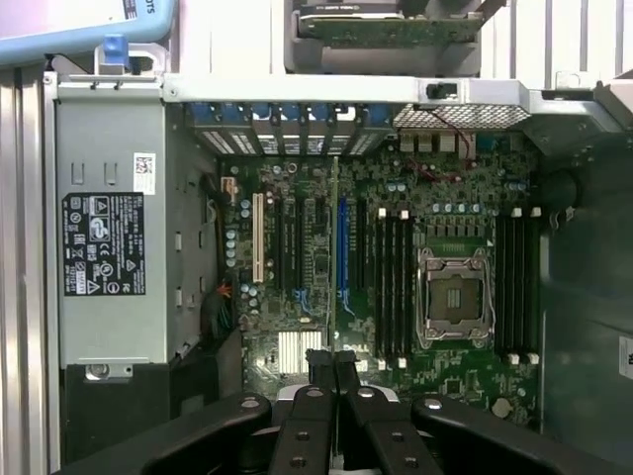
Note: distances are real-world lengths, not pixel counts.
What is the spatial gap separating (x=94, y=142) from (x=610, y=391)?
16.49 inches

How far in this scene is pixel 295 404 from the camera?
0.327ft

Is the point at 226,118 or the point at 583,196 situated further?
the point at 583,196

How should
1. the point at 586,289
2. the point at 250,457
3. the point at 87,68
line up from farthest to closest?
the point at 87,68
the point at 586,289
the point at 250,457

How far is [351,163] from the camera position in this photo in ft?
1.286

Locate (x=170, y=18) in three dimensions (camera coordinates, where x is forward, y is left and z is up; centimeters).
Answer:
(36.4, 13.7, 21.1)

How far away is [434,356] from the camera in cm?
39.8

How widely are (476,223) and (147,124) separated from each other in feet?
1.035

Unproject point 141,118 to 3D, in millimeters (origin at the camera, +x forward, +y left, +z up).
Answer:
(239, 107, 76)

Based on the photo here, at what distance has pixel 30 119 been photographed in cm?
39.5

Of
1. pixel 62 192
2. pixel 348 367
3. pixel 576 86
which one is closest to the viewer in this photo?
pixel 348 367

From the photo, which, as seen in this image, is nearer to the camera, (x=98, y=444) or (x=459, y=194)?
(x=98, y=444)

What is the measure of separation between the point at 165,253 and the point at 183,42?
0.883ft

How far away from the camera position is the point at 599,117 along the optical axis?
0.263m

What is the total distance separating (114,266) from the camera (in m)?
0.241

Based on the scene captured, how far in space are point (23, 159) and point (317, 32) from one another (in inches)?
12.74

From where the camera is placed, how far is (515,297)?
398 mm

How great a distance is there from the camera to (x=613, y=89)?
0.824 ft

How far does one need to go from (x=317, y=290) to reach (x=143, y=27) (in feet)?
0.979

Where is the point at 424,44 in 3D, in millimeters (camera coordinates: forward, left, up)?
(371, -105, 190)

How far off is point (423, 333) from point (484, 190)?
159 millimetres

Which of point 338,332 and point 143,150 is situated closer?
point 143,150

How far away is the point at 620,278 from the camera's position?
29.6 cm
